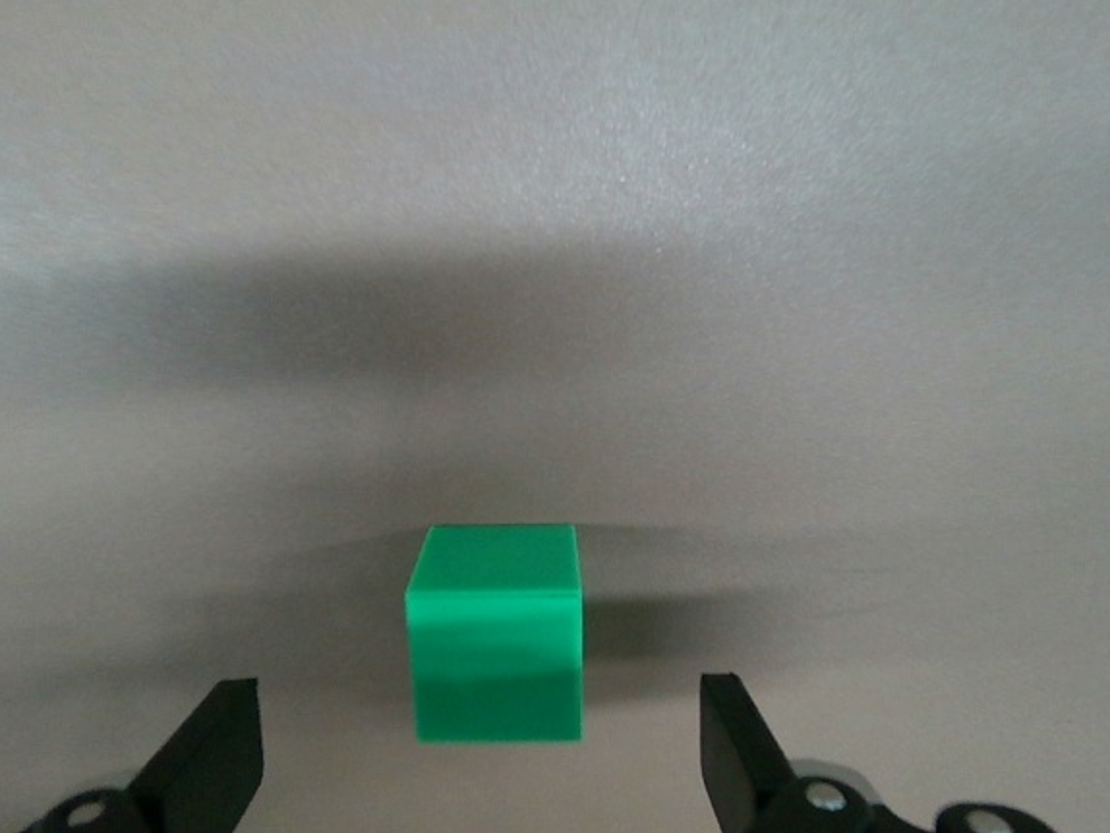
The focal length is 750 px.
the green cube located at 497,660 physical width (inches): 1.4
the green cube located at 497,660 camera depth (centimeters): 14.9
